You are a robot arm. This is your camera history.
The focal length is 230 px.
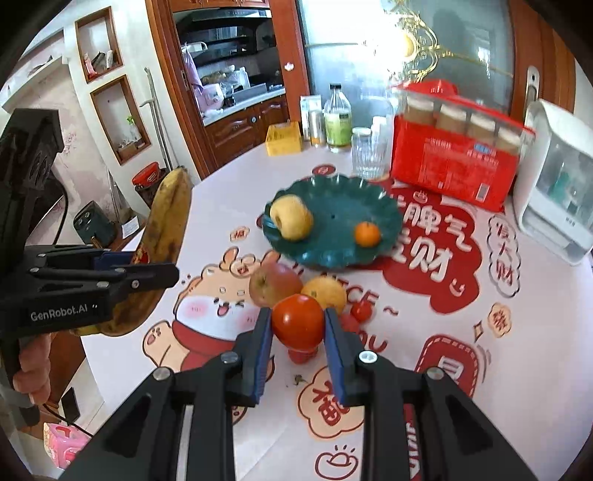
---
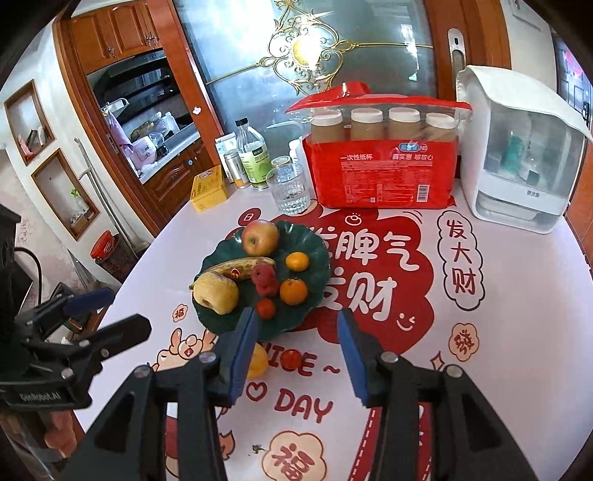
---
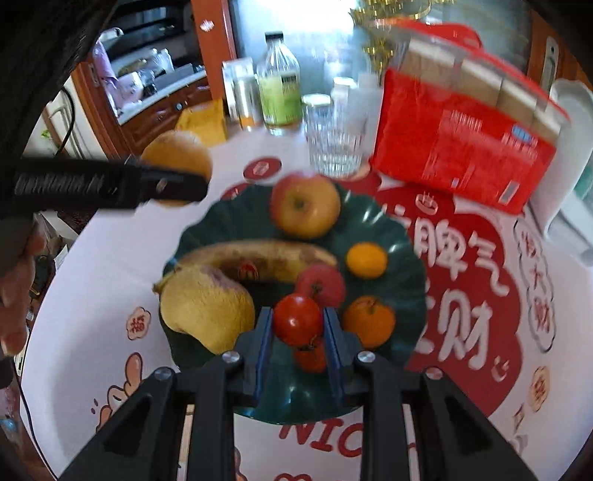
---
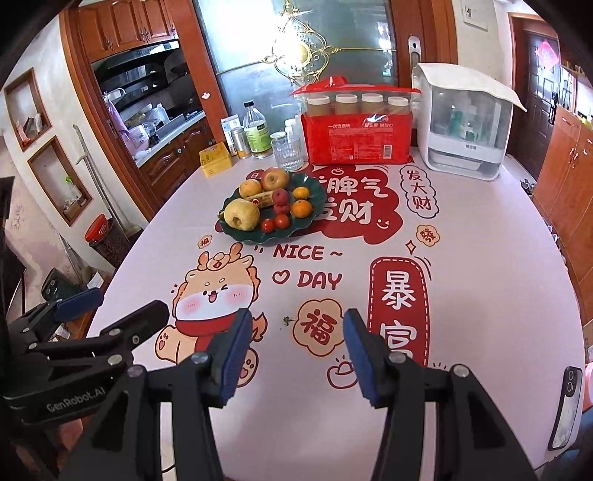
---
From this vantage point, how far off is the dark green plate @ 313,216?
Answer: 444 millimeters
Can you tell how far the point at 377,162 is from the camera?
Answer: 569 millimeters
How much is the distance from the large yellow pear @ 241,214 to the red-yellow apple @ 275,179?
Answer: 131 millimeters
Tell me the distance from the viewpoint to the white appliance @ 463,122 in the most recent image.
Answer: 398 millimeters
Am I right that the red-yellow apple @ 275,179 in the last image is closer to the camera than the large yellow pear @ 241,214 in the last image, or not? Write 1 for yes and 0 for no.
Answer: 0
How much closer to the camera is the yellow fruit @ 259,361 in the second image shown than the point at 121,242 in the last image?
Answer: 923 millimeters
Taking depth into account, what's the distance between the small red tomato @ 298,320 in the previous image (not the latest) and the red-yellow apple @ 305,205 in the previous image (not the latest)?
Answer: 111 millimeters
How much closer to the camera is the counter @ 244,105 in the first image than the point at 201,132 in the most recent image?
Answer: 328 millimeters
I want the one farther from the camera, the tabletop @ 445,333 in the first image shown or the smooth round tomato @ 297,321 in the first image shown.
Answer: The tabletop
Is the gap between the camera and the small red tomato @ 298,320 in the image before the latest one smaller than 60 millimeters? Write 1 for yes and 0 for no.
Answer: 0
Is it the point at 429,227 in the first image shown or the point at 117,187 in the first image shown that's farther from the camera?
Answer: The point at 117,187 in the first image shown
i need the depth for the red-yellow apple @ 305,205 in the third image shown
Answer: 195 millimeters
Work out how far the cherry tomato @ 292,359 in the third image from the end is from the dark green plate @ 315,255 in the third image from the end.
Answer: 167 millimeters
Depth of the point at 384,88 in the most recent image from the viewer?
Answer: 437 millimeters
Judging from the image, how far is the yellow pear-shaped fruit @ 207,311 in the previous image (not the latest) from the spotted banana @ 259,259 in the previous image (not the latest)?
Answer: 63 millimeters
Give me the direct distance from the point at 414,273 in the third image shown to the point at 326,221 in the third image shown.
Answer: 91 millimeters
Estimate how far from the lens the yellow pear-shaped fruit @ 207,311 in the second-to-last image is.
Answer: 128 millimeters
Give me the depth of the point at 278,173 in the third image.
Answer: 313 millimeters
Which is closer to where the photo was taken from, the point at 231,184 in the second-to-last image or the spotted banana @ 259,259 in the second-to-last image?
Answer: The spotted banana @ 259,259 in the second-to-last image
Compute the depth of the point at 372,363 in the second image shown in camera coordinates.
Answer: 73 millimeters
